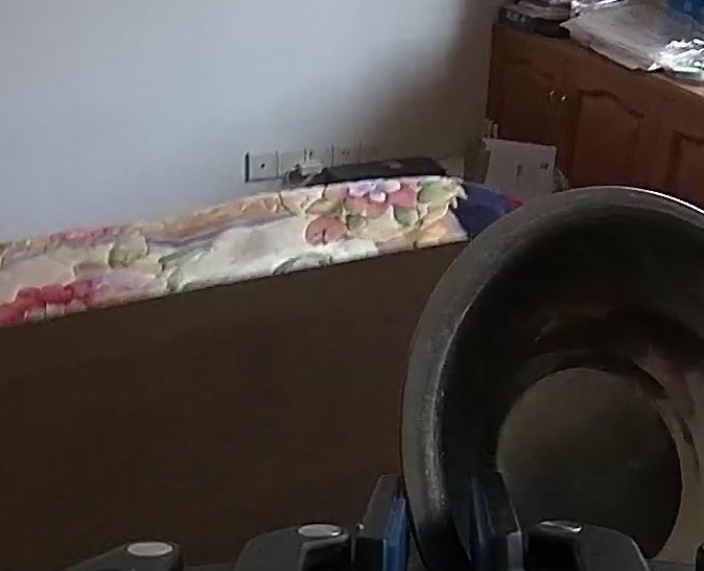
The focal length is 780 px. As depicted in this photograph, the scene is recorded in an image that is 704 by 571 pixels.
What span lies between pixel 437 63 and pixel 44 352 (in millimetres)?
1979

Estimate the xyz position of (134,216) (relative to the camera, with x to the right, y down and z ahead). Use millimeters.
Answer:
(-609, -192, 2105)

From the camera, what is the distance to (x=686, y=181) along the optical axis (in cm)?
157.4

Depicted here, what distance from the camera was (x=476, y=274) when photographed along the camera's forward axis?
16.6cm

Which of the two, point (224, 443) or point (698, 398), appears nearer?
point (698, 398)

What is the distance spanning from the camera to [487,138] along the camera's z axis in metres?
2.217

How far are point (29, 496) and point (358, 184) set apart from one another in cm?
118.6

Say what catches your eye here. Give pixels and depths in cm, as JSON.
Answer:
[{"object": "bowl", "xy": [609, 382], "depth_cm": 20.3}]

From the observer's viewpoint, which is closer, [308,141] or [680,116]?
[680,116]

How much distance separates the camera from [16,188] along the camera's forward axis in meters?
1.942

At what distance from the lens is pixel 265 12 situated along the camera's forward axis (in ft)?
6.466

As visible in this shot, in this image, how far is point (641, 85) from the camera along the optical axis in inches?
65.04

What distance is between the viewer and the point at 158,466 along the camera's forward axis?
328 millimetres

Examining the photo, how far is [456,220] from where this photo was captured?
1.373 metres

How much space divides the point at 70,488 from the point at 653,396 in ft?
0.785

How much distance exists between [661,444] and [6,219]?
2.062m

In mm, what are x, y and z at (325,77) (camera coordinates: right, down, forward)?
(-81, -577, 2116)

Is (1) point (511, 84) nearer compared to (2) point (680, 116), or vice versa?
(2) point (680, 116)
